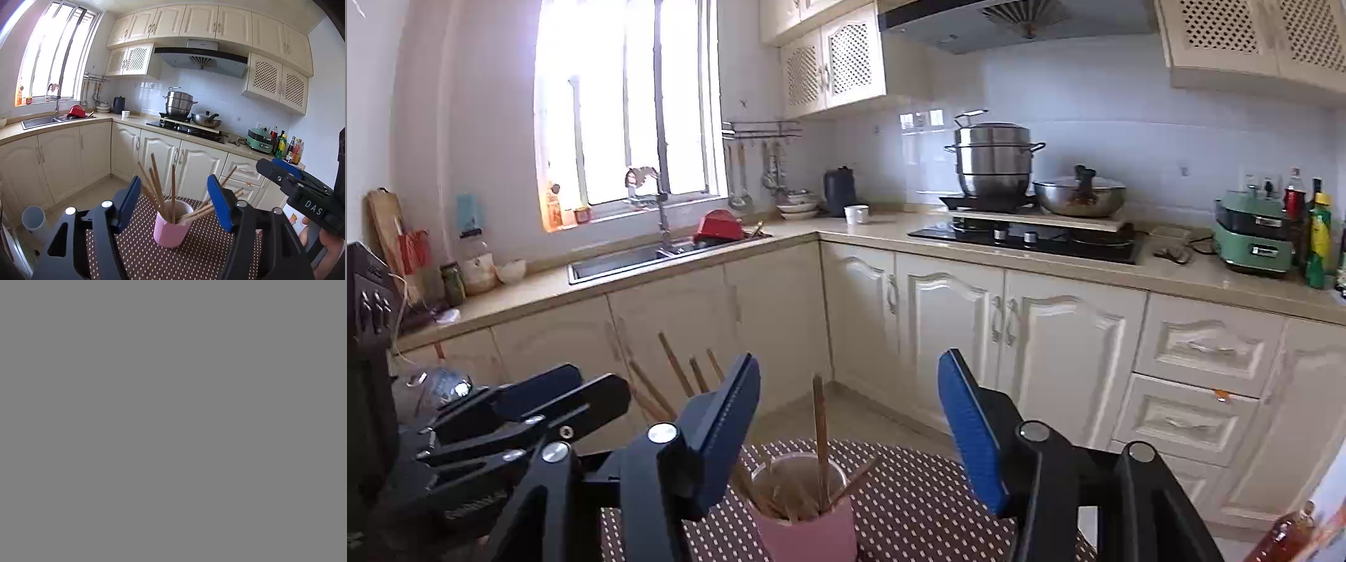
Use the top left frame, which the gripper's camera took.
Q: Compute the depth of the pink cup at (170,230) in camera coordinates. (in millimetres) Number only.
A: 219
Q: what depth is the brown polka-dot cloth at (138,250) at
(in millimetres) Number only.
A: 218
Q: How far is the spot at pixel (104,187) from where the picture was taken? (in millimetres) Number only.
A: 1212
